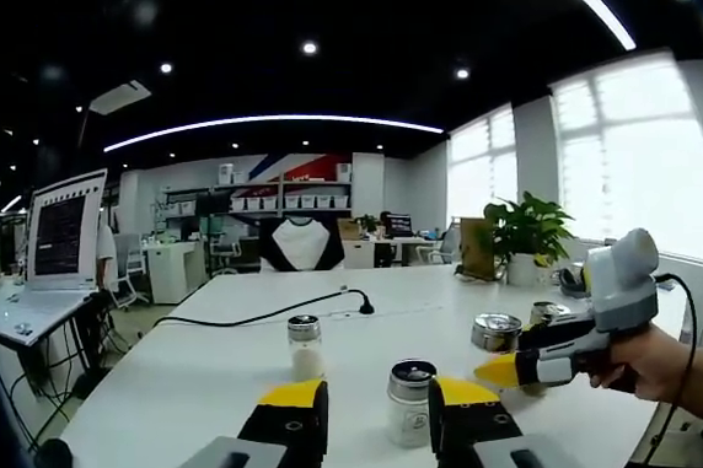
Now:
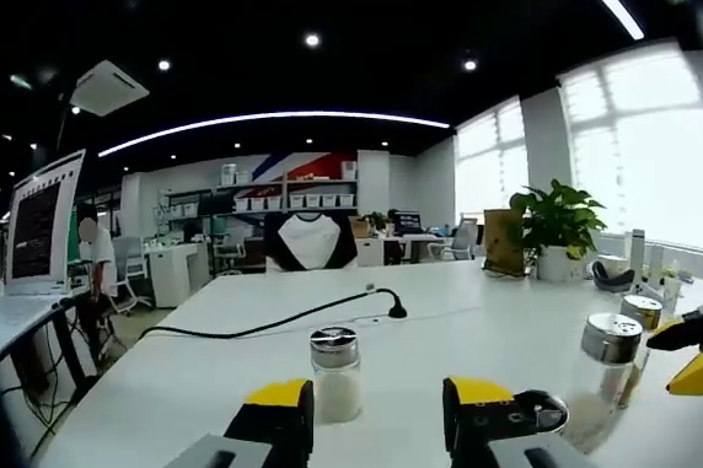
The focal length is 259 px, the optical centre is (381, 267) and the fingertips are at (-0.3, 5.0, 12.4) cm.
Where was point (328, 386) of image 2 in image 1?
[297, 363]
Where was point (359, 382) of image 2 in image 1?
[322, 356]
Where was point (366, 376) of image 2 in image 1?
[334, 358]
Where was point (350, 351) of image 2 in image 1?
[314, 331]
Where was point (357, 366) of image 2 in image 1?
[319, 344]
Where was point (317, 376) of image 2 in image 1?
[290, 354]
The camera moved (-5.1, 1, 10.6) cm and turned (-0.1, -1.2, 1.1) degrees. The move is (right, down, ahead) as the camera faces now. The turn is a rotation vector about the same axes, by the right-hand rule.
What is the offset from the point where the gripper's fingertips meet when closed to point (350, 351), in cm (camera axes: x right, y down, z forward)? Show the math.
Match in image 1: (314, 331)
Lens distortion: too large to triangulate
Estimated depth ≈ 21.7 cm
Right of the camera ≈ -2.6 cm
Down from the camera ≈ 7.4 cm
Offset = (right, down, depth) - fingertips = (-2.6, 7.4, 21.7) - (-0.3, 5.0, 12.4) = (-2.3, 2.4, 9.3) cm
Between the fingers? no
